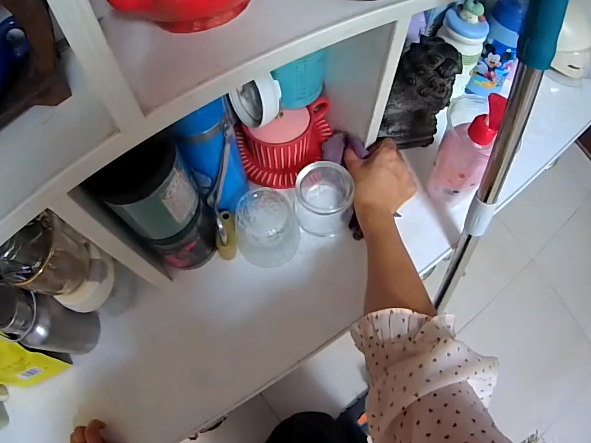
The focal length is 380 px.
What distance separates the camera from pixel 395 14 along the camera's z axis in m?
0.295

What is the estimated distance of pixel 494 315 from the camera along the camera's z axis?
4.367ft

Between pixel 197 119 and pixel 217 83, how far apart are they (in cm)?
8.9

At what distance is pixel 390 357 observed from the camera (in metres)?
0.313

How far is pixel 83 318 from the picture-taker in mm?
412

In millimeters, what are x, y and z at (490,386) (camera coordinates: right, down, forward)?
(187, 161, 312)

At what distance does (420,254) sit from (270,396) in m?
0.968

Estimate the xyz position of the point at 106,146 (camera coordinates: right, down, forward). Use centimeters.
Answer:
(-12.7, -5.0, 23.2)

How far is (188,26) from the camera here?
0.916 ft

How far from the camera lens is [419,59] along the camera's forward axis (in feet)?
1.388

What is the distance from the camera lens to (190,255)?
431 mm

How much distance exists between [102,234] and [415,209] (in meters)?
0.389

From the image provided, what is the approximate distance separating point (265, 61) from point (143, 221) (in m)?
0.187

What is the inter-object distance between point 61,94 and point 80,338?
1.018 feet

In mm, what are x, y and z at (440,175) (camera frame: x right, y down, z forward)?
(183, -59, 460)

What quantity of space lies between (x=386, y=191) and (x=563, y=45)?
22.03 inches

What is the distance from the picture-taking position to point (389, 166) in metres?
0.462

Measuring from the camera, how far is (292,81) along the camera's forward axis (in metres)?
0.428
